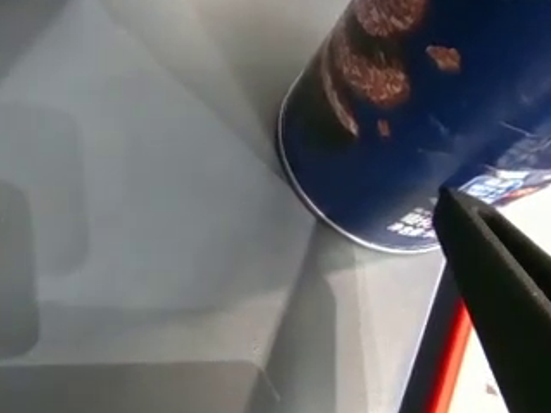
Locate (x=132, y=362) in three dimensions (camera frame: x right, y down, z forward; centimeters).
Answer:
(-3.2, 3.5, 12.2)

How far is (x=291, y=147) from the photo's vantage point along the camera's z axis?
15.6cm

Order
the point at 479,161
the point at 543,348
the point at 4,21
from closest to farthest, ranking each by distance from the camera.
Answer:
the point at 543,348
the point at 479,161
the point at 4,21

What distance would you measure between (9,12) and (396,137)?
0.354 ft

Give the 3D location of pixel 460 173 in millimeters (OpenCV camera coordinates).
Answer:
(38, -7, 127)

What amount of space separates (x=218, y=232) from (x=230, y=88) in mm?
43

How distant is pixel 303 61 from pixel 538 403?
110mm

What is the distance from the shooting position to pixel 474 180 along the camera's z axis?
0.13 metres

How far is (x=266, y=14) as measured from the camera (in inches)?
6.85

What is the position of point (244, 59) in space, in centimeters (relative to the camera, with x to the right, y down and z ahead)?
(-1.0, -4.2, 16.5)

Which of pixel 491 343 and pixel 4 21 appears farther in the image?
pixel 4 21

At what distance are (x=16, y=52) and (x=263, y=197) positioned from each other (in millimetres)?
77

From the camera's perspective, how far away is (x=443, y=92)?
0.369 feet

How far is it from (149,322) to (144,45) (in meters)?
0.08

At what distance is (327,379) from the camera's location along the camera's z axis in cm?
13.8

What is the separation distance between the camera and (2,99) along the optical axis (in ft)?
0.45

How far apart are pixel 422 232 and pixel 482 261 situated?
4.0cm

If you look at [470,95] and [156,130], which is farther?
[156,130]

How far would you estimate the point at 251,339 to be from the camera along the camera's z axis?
0.13 m

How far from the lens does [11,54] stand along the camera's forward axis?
14.3 cm

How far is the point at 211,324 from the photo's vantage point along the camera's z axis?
0.432ft

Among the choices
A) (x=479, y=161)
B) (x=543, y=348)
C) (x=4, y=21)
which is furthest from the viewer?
(x=4, y=21)

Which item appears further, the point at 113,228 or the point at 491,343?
the point at 113,228
